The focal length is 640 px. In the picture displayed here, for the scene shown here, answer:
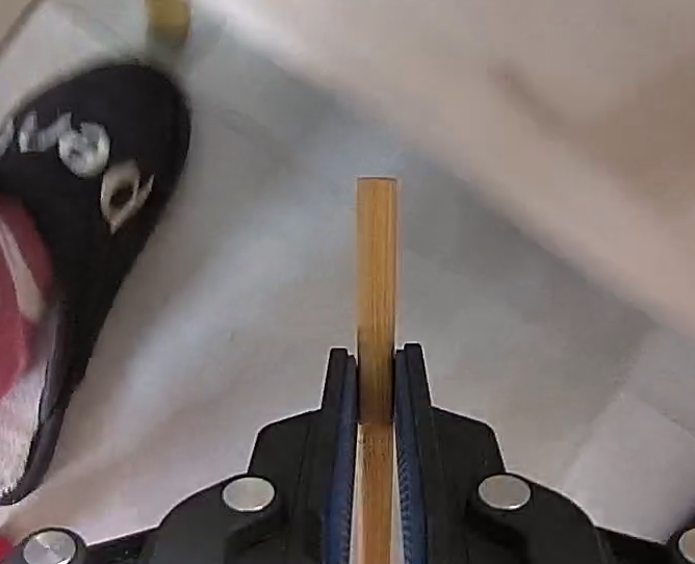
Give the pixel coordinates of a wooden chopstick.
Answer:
[375,254]

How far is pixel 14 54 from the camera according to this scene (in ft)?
1.525

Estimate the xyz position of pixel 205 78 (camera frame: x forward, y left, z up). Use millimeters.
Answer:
(447, 106, 147)

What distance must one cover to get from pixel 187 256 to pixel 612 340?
0.957ft

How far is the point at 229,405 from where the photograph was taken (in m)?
0.411

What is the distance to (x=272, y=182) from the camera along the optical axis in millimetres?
433

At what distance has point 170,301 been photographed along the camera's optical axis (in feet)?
1.396

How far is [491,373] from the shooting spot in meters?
0.401

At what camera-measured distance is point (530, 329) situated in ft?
1.329

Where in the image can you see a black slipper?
(85, 190)

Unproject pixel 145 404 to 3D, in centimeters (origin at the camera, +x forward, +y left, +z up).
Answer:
(41.7, 13.7, -8.5)

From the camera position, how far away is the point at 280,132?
438 millimetres

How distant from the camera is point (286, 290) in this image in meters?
0.420
